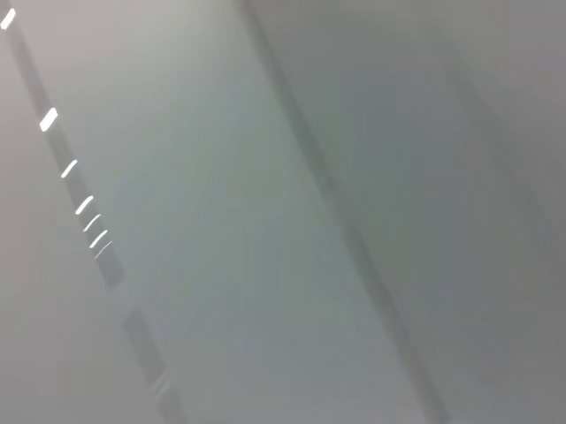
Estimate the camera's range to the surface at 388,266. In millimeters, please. 621
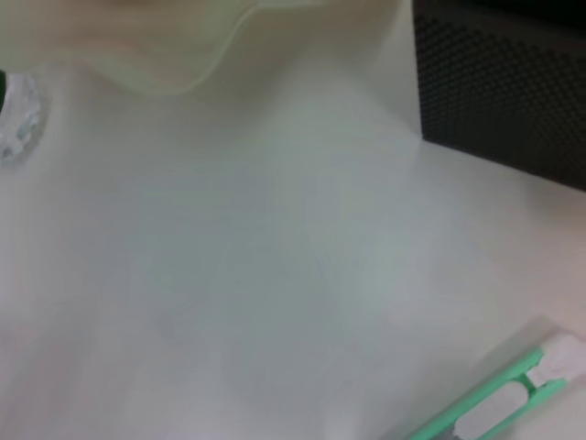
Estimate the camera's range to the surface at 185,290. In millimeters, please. 241
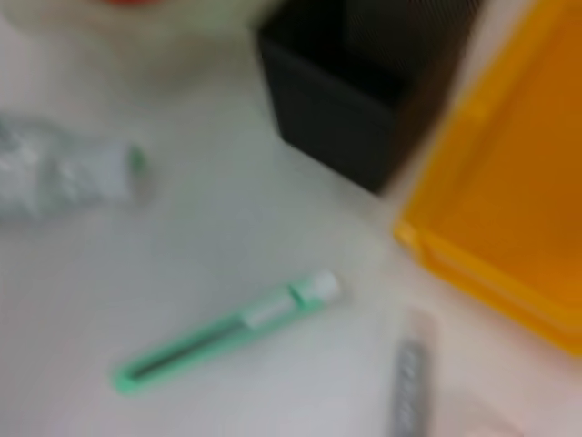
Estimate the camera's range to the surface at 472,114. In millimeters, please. 223
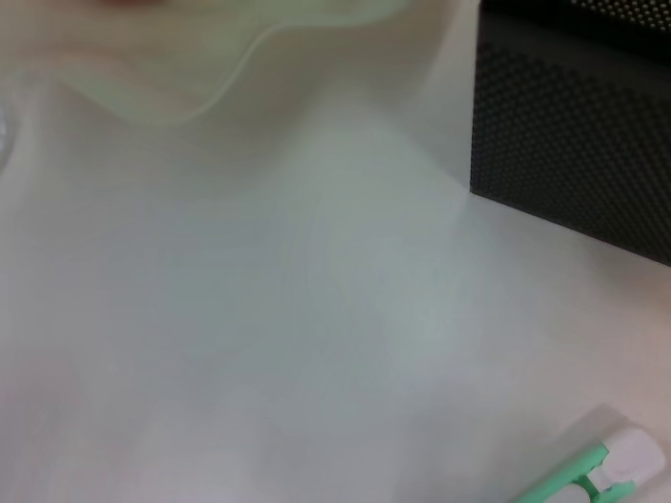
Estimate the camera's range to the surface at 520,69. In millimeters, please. 125
